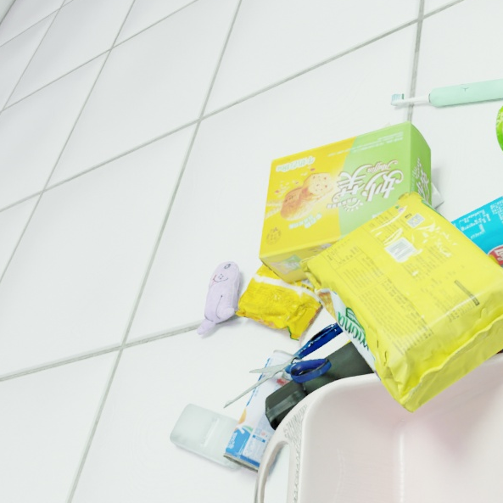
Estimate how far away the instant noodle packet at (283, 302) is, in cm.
102.4
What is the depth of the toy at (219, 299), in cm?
111.1
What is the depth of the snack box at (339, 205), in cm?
97.6
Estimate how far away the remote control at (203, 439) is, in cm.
96.5
